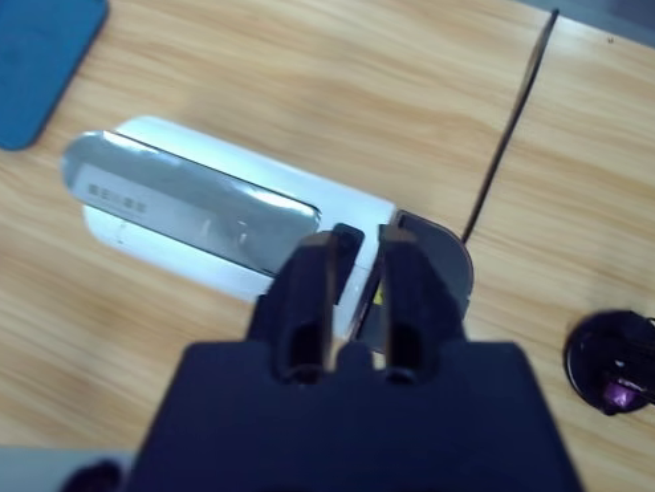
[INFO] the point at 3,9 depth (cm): 53.7
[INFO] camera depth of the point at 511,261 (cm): 43.2
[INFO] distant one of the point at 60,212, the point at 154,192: point at 60,212
